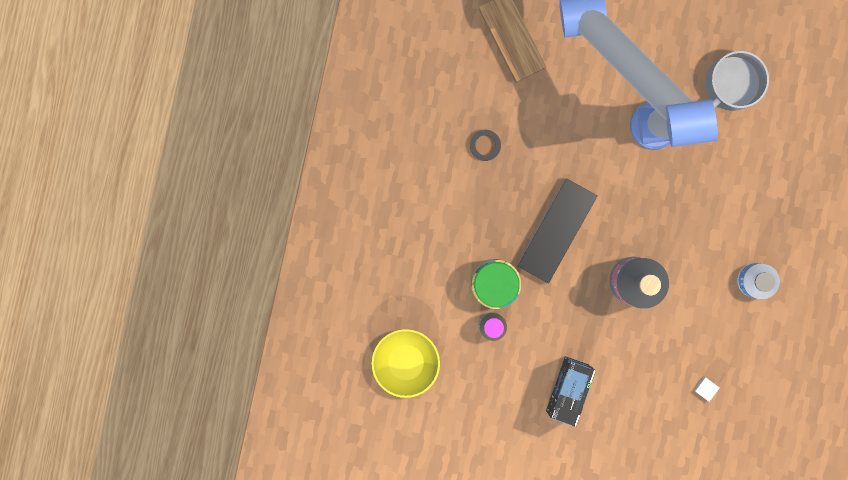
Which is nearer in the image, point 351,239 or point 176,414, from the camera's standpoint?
point 351,239

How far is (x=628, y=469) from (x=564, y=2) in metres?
0.802

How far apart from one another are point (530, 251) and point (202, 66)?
92.0 centimetres

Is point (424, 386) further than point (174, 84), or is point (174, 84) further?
point (174, 84)

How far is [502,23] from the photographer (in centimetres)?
393.1

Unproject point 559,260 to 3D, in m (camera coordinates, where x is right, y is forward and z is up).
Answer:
(0.211, 3.932, -0.032)

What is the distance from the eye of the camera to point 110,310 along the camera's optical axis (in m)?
4.579

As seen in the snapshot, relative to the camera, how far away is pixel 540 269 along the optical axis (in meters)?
3.933

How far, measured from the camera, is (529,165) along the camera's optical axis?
3972 mm

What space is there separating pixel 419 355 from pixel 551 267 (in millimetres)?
251

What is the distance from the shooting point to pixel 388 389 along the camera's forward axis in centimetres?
394.1

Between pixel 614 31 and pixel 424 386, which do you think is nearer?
pixel 614 31

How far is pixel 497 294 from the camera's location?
3.859 meters

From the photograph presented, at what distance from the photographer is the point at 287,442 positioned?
13.038ft

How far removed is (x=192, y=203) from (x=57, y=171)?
25.1 cm

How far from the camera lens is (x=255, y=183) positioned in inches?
180.21

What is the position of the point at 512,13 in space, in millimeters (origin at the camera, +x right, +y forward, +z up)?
(138, 3931, 352)
